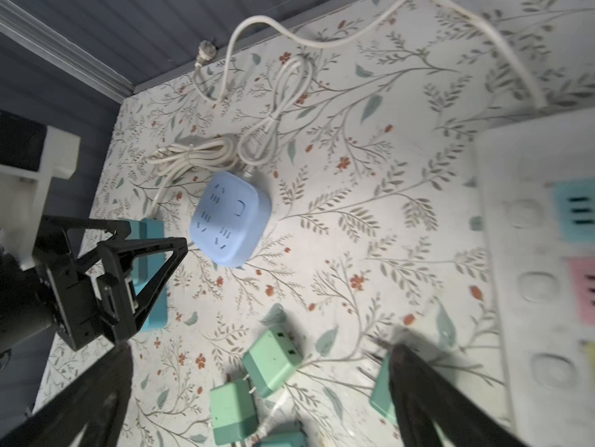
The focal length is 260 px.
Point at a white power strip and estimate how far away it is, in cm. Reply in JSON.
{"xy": [561, 264], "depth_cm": 14.9}
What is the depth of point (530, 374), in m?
0.15
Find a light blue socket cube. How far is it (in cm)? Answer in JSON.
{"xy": [228, 218], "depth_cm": 31.3}
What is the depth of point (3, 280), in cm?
16.5
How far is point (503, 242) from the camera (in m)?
0.17
